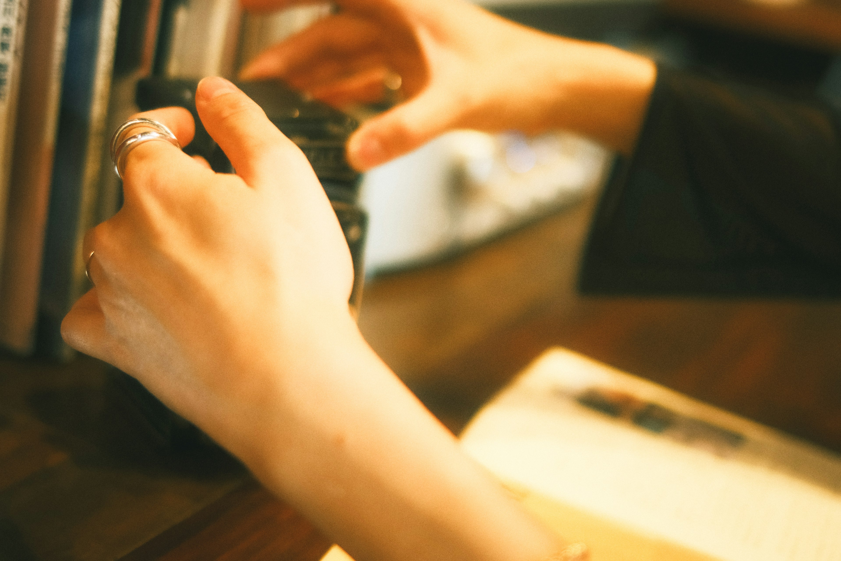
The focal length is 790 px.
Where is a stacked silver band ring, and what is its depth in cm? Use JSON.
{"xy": [136, 140], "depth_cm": 24.4}
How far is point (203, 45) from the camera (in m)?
0.337
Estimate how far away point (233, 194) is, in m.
0.228
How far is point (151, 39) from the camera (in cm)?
31.6
